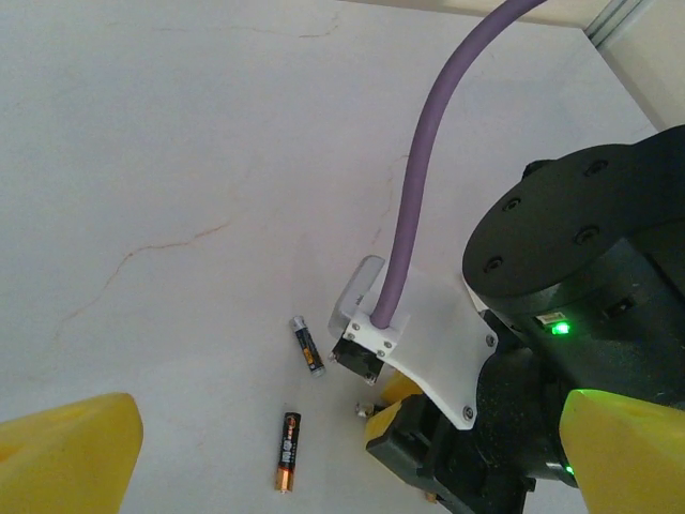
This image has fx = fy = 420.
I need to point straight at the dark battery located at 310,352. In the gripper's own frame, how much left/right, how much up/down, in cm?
2.4 cm left, 10.6 cm down.

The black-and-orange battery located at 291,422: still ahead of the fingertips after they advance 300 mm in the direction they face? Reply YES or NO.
NO.

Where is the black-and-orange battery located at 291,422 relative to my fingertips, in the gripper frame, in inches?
1.3 in left, 5.0 in down, 4.6 in forward.

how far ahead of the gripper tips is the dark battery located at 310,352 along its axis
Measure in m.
0.154 m.

